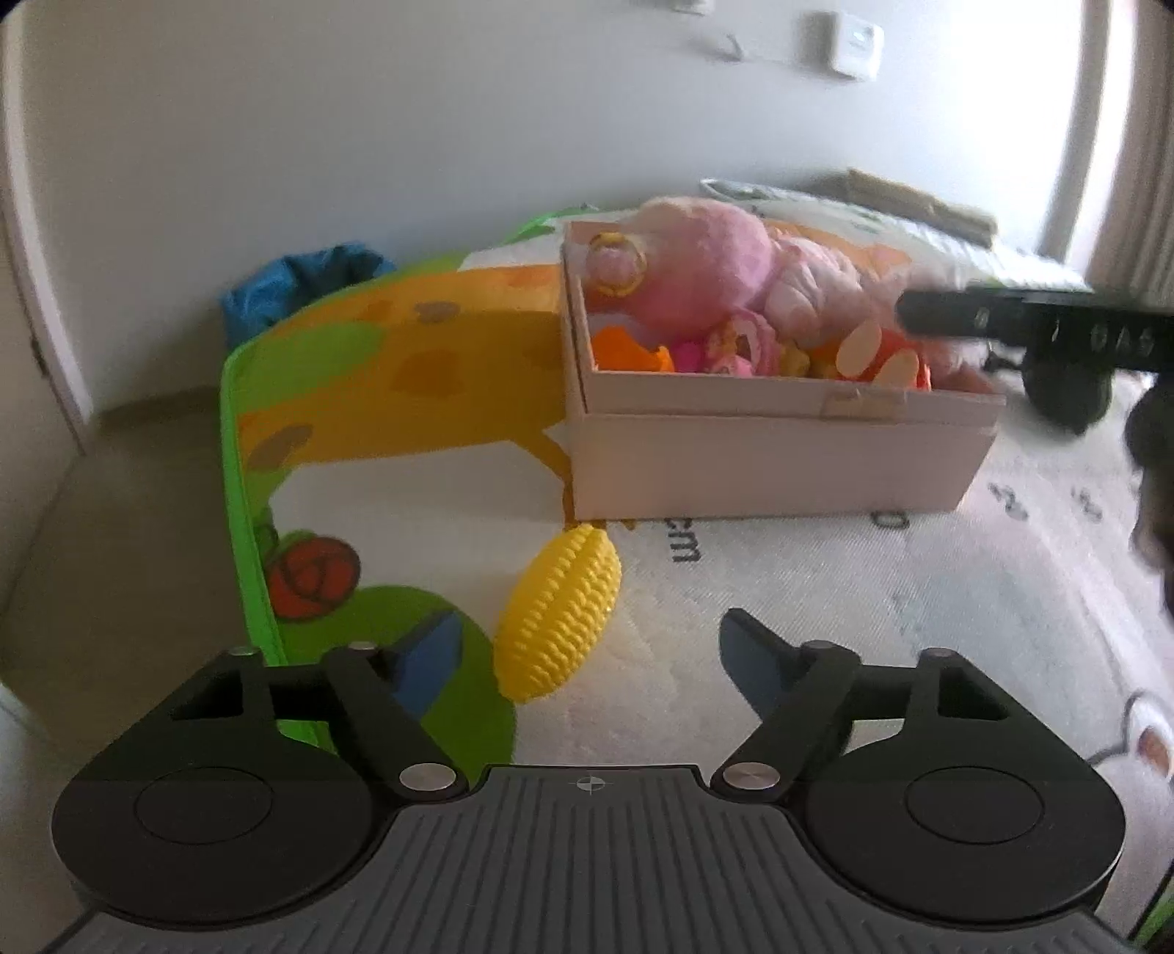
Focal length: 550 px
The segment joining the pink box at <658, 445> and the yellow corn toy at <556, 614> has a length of 76 mm.
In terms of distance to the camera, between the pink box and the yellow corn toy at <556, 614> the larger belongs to the pink box.
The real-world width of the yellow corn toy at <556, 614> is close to 29 mm.
